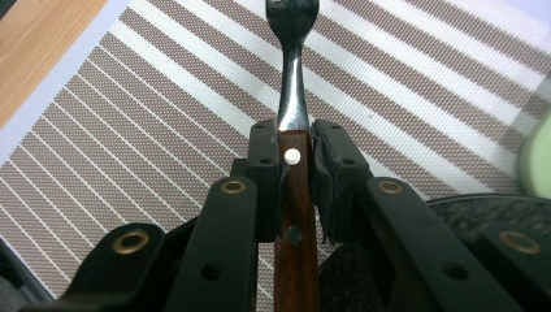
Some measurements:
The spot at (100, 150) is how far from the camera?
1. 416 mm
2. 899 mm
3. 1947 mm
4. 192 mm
4
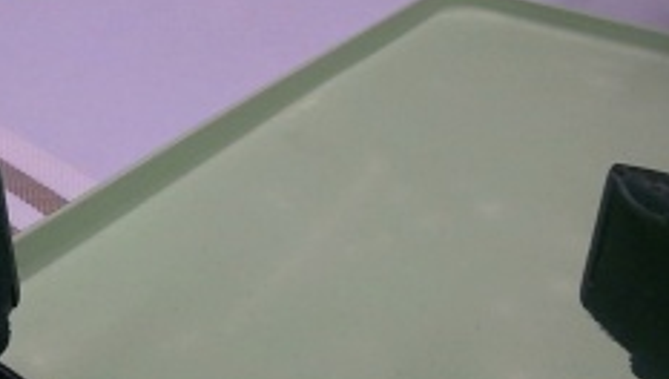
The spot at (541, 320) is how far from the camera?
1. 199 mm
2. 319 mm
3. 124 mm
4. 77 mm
1
